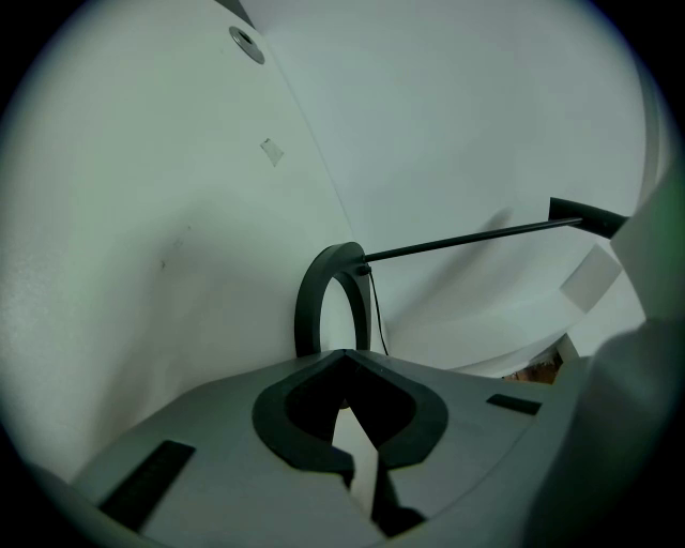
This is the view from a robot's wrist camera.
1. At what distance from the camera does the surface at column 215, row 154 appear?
6.6 cm
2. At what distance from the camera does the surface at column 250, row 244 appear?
8.7 cm
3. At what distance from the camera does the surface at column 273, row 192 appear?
11.1 cm
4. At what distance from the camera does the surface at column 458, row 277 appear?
32.8 cm
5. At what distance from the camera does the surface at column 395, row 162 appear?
21.3 cm
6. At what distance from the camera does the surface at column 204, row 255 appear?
6.0 cm
